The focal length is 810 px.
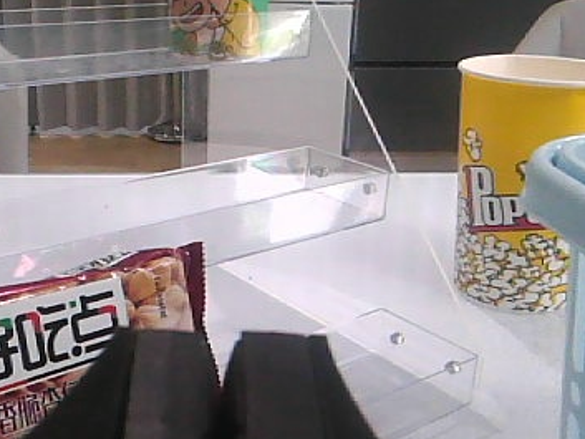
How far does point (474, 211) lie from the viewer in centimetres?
62.0

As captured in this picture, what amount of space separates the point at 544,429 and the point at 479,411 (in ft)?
0.119

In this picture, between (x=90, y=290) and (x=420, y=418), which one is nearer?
(x=90, y=290)

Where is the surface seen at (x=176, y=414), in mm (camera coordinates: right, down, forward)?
(-13, 23, 94)

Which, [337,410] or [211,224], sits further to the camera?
[211,224]

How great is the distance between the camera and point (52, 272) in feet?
1.179

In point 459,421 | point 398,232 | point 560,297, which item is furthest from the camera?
point 398,232

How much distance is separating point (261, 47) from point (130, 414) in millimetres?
441

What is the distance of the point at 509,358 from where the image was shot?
566 mm

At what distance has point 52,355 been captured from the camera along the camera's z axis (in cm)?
33.4

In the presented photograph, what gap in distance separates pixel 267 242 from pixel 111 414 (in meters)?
0.372

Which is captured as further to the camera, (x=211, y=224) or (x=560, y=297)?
(x=560, y=297)

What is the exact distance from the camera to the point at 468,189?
623 millimetres

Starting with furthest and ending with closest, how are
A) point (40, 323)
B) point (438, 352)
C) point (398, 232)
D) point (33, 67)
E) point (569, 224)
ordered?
point (398, 232), point (438, 352), point (33, 67), point (40, 323), point (569, 224)

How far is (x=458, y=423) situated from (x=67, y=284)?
10.25 inches

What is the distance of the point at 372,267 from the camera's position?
70.4 cm

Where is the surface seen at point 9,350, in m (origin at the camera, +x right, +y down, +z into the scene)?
(-0.114, 0.053, 0.322)

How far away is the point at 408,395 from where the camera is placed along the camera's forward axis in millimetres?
516

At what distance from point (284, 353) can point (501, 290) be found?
0.545 metres

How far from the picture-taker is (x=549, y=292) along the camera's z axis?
2.047 feet

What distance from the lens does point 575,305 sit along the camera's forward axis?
0.336 m

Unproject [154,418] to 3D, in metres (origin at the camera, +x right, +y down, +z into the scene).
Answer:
(-0.016, 0.023, 0.092)

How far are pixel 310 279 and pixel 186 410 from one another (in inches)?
22.89
